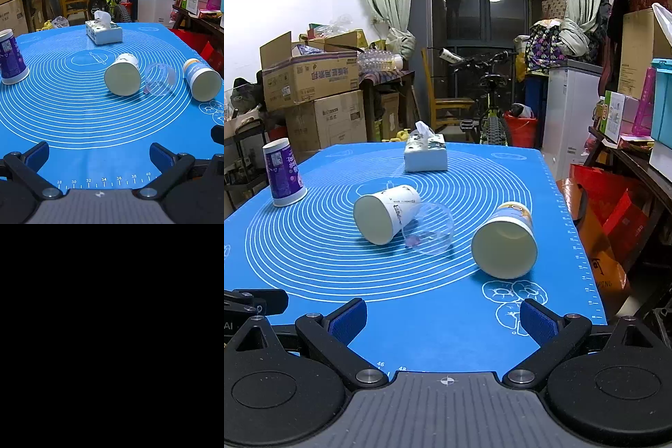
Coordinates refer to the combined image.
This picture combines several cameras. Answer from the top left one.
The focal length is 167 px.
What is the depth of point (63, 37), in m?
0.587
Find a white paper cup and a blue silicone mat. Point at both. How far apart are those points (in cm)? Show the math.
White paper cup: at (123, 78), depth ≈ 29.4 cm
Blue silicone mat: at (67, 103), depth ≈ 30.9 cm
Difference in the image plane ≈ 11.4 cm
Depth difference = 30.9 − 29.4 = 1.5 cm
Distance = √(difference in the image plane² + depth difference²) = √(11.4² + 1.5²) = 11.5 cm
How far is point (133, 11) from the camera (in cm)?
199.8
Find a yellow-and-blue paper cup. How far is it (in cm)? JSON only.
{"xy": [201, 80], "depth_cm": 26.5}
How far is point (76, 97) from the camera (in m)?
0.321
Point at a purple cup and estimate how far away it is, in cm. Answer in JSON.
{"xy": [10, 58], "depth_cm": 33.7}
